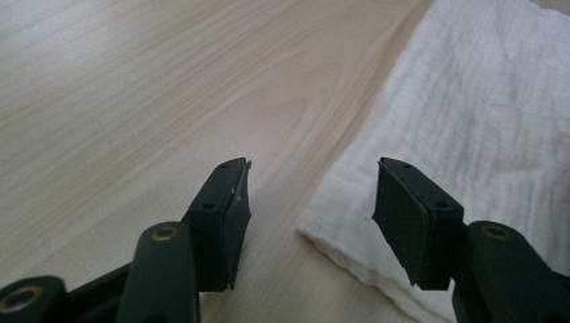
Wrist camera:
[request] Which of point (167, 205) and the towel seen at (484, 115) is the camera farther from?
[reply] the towel seen at (484, 115)
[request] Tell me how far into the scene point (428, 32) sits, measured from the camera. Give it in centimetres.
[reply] 20.1 cm
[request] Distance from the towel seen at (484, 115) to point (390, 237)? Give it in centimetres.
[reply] 14.8 cm
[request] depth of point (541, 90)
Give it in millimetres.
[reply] 209 mm
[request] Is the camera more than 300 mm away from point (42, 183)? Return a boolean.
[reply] false
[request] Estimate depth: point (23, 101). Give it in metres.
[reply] 0.130 m
